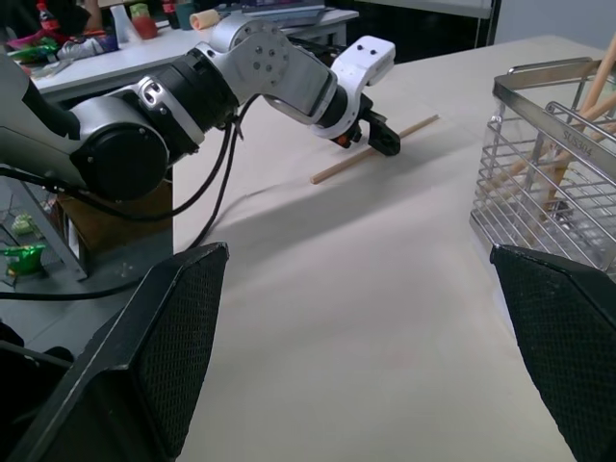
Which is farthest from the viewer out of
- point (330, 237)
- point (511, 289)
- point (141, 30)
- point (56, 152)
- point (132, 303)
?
point (141, 30)

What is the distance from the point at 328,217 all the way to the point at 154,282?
0.333 m

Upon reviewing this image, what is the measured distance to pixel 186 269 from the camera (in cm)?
7.5

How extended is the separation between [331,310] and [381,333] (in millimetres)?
44

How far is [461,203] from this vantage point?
39.3 centimetres

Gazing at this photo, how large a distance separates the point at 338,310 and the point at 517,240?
5.63 inches

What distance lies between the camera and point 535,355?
0.080 m

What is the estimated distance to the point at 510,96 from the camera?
0.250 meters

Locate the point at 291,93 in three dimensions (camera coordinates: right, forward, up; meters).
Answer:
(-0.012, 0.351, 0.126)

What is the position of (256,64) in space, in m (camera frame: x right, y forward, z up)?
(-0.040, 0.318, 0.139)

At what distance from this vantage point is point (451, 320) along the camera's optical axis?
11.20 inches

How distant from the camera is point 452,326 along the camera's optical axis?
0.921ft

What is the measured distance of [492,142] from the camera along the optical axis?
11.21 inches

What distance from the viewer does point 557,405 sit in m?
0.073

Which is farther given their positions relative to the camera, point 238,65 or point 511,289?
point 238,65

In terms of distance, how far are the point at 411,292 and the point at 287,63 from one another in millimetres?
224

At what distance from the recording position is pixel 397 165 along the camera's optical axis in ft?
1.520

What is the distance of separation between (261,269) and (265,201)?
109 millimetres

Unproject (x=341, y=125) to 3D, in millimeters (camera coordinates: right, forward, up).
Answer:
(41, 415, 115)

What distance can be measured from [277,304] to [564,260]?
0.256 metres

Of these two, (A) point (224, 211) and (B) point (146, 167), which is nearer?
(B) point (146, 167)

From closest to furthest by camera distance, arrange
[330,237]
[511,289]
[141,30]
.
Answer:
[511,289]
[330,237]
[141,30]
